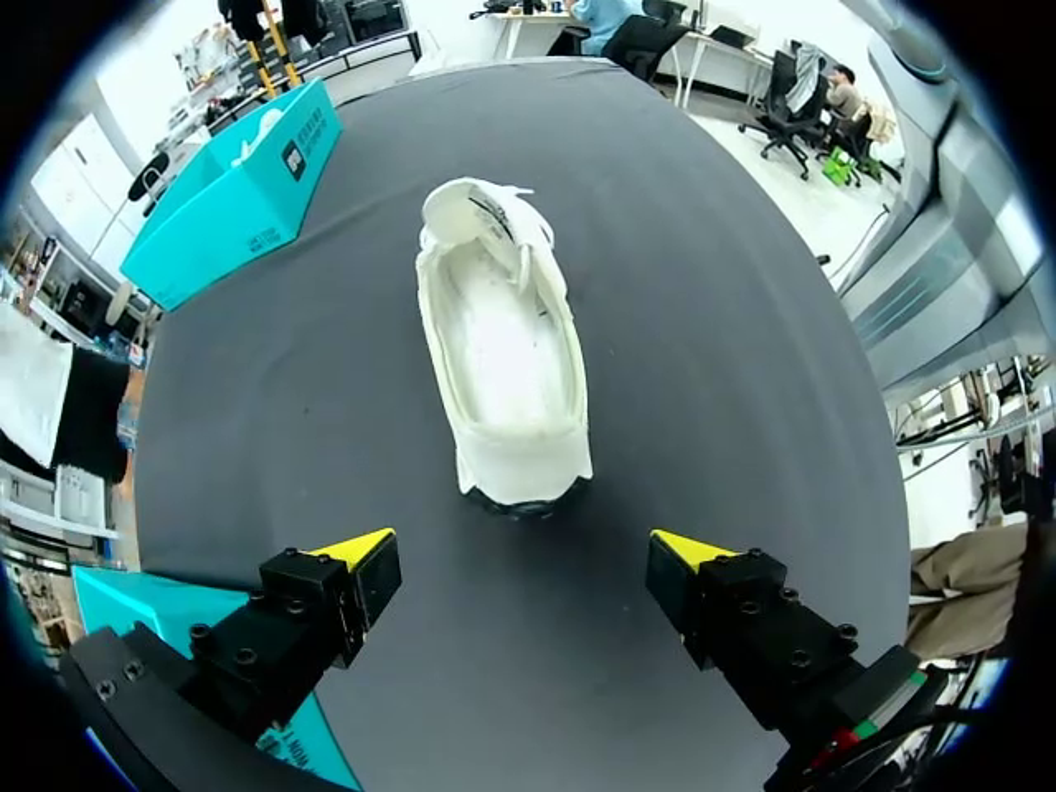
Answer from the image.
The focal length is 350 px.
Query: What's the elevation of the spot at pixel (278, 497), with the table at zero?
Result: 0.000 m.
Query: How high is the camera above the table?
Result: 0.244 m.
